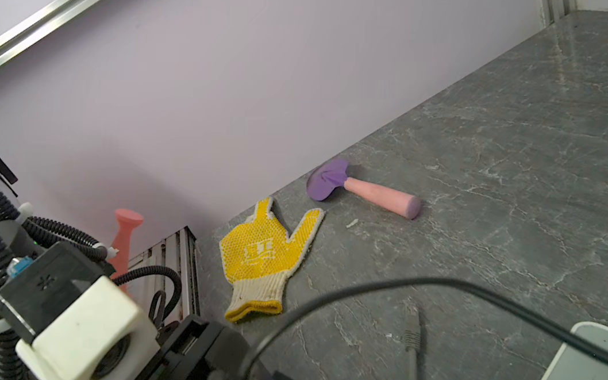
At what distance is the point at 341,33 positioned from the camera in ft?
2.090

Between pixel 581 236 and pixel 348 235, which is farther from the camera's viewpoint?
pixel 348 235

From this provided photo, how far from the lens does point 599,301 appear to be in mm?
341

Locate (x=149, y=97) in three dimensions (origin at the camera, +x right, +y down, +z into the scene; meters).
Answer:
(-0.246, -0.138, 0.574)

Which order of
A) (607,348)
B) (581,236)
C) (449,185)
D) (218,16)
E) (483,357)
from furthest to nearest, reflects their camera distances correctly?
(218,16) → (449,185) → (581,236) → (483,357) → (607,348)

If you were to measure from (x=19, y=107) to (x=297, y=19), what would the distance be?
17.61 inches

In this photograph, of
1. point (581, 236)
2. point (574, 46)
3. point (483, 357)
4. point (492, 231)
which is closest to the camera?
point (483, 357)

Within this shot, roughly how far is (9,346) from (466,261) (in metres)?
0.382

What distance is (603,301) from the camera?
340mm

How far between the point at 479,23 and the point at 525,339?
53.5 cm

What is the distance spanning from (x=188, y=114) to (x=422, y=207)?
1.210ft

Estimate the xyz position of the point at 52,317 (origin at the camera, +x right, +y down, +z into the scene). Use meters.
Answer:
(-0.083, 0.040, 0.117)

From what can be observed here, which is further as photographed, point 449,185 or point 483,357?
point 449,185

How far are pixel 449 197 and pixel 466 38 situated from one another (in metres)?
0.352

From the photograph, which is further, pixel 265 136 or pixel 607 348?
pixel 265 136

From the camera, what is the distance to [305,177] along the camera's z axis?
652mm

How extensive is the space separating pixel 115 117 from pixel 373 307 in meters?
0.453

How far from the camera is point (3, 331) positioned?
14.1cm

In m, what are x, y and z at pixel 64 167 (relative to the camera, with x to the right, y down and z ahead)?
(-0.393, -0.035, 0.575)

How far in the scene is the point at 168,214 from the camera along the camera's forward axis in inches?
26.26

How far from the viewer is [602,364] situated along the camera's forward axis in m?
0.288

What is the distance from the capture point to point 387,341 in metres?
0.379

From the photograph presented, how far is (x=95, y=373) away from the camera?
119 millimetres
